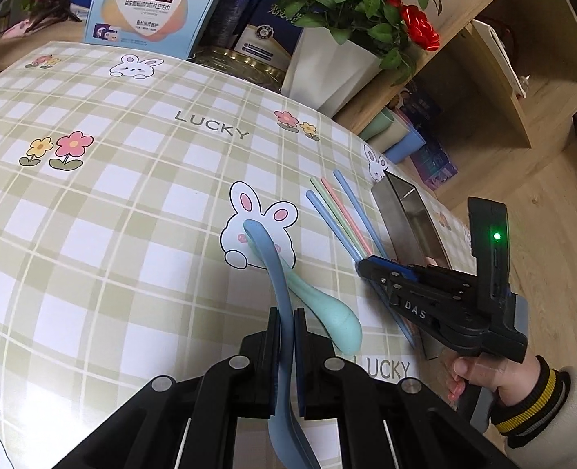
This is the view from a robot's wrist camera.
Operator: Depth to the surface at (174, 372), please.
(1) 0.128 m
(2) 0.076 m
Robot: 1
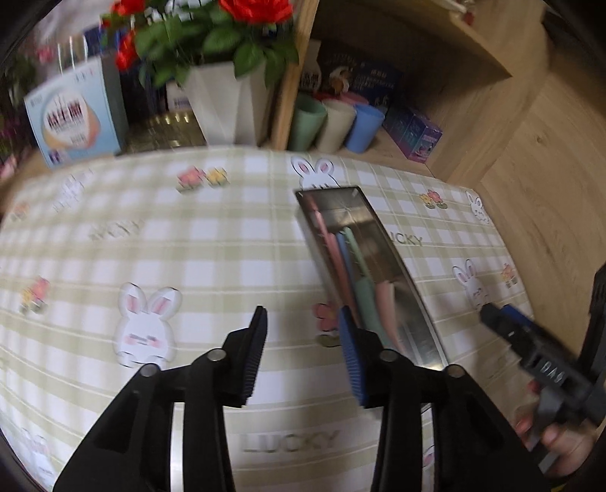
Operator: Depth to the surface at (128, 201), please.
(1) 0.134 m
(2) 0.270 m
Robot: 2
